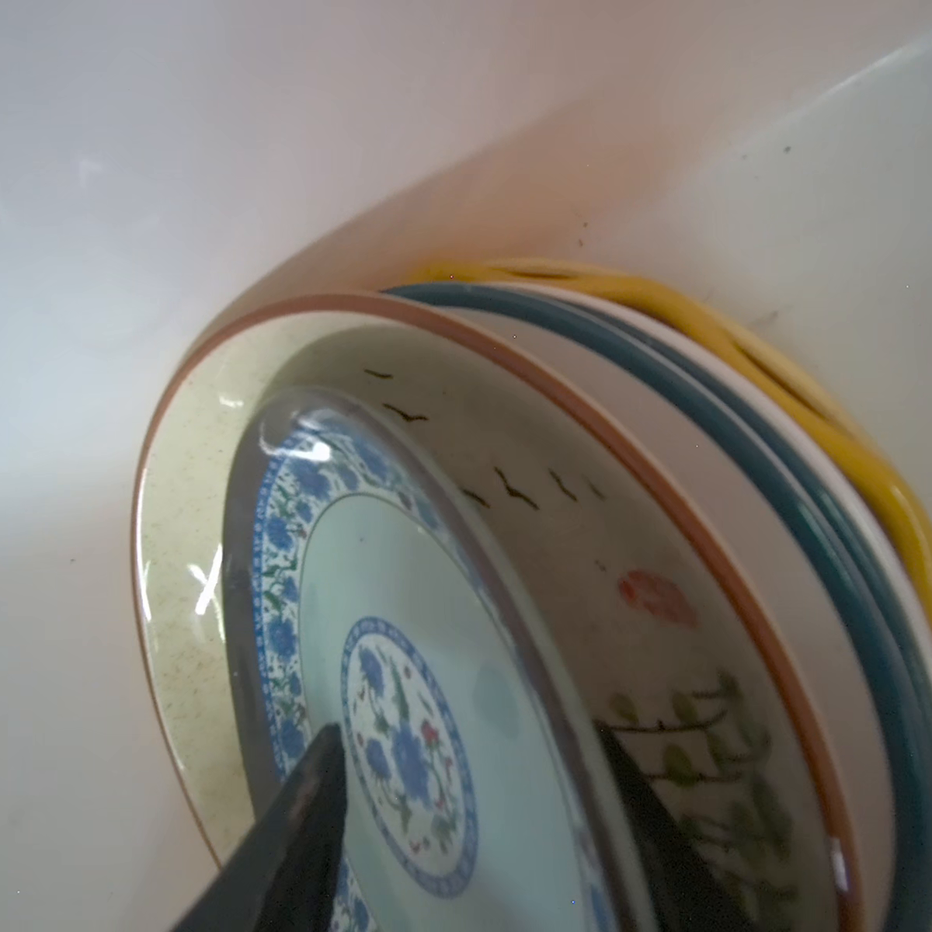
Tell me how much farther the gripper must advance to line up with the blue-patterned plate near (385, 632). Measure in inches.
0.9in from the fingertips.
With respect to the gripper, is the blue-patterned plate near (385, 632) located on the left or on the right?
That's left.
